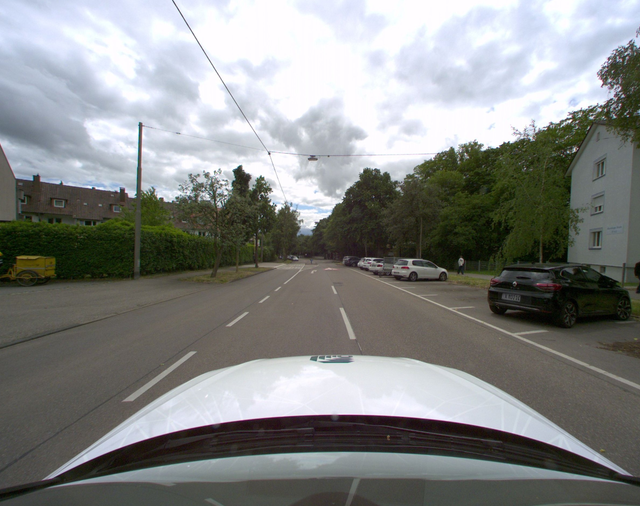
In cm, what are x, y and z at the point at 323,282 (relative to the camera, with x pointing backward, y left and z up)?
(-1574, -22, -174)

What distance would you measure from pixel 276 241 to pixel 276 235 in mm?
1338

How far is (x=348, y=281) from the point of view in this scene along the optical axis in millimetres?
16323

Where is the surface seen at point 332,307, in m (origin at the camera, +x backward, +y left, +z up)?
(-7.86, -0.39, -1.62)

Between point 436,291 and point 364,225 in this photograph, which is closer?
point 436,291

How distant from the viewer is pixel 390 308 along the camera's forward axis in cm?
761

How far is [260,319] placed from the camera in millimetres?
6475

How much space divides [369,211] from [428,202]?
12.6m

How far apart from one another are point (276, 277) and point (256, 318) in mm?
13277

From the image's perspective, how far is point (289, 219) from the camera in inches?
2231

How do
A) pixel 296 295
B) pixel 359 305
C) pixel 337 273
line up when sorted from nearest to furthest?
pixel 359 305 → pixel 296 295 → pixel 337 273

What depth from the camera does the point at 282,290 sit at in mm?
11953

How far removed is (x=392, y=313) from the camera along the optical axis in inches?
274

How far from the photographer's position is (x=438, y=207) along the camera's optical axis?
2365 centimetres

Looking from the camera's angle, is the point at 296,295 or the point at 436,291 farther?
the point at 436,291

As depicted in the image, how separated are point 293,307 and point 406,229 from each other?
19711 millimetres

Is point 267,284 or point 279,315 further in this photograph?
point 267,284

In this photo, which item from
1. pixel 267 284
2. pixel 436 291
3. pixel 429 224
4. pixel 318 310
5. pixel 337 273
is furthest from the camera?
pixel 429 224

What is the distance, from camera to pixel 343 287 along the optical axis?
1270 centimetres

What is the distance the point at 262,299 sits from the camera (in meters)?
9.54

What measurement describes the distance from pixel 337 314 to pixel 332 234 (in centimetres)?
5352

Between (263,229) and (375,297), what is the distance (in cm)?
1980

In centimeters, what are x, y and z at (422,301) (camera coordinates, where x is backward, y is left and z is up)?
(-900, -358, -165)
